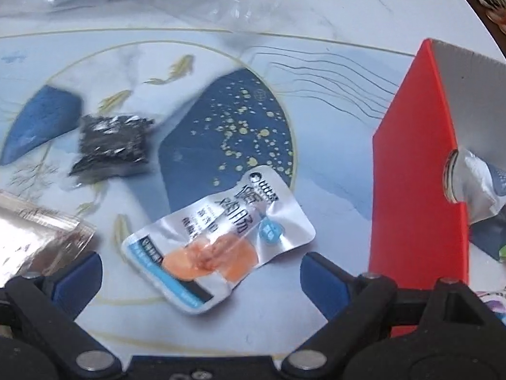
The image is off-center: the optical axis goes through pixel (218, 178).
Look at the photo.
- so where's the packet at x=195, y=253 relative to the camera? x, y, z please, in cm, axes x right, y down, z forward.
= -0.5, 5.0, 22.1
